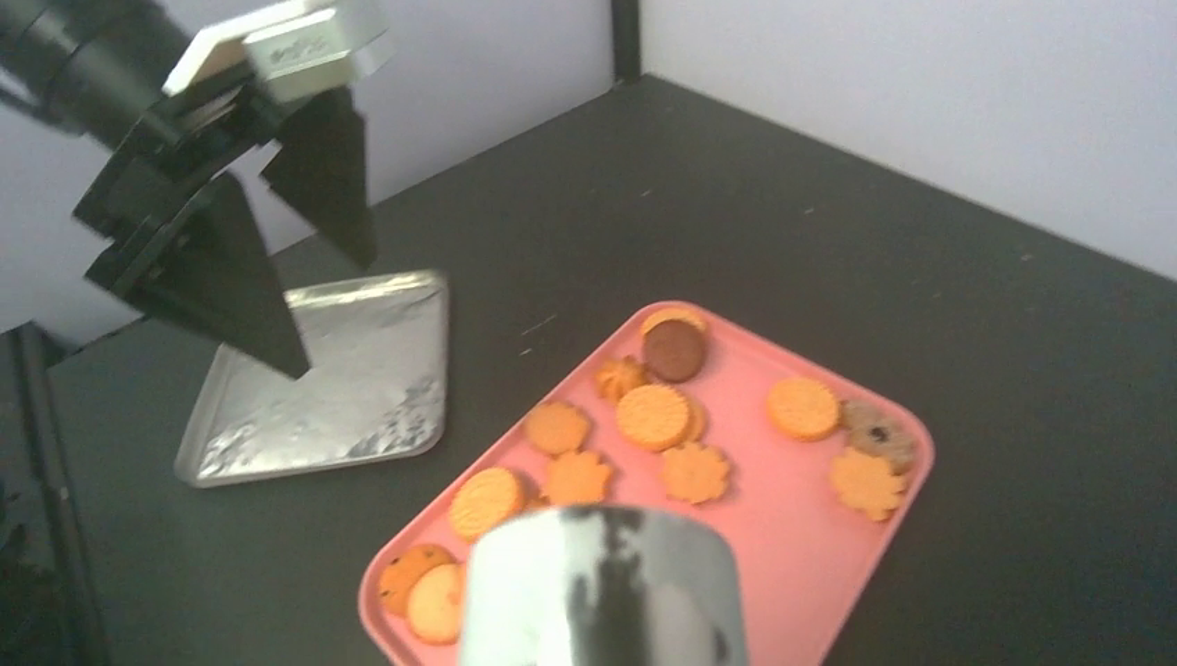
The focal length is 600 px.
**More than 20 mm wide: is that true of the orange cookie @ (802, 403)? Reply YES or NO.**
YES.

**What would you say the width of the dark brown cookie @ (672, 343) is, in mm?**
Around 44 mm, I'd say.

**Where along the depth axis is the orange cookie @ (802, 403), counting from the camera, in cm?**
39 cm from the camera.

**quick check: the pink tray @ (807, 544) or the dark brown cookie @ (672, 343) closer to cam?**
Looks like the pink tray.

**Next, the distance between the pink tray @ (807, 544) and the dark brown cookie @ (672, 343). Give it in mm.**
Around 153 mm, point to point.

